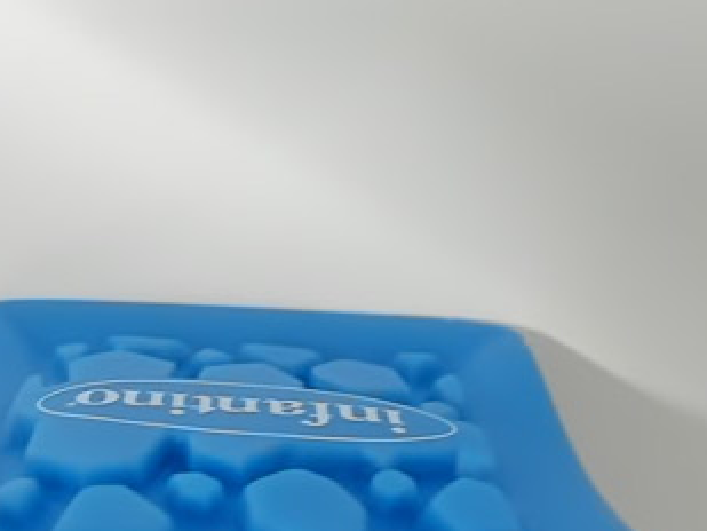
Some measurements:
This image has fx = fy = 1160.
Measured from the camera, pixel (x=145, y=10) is 10.3 centimetres away.
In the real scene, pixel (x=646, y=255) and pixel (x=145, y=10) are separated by 5.2 centimetres, point to point.
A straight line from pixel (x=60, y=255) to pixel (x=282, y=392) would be 2.9 centimetres long.
